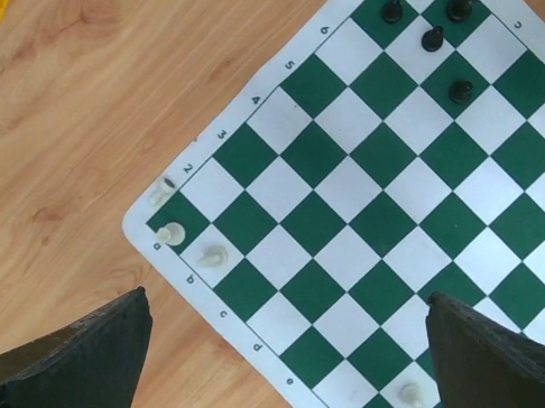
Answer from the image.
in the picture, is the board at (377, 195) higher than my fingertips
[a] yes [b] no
a
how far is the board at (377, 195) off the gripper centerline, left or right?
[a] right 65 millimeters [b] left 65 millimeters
a
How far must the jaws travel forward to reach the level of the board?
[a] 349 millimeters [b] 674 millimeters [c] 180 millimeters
c
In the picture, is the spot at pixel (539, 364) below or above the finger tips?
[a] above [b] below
b
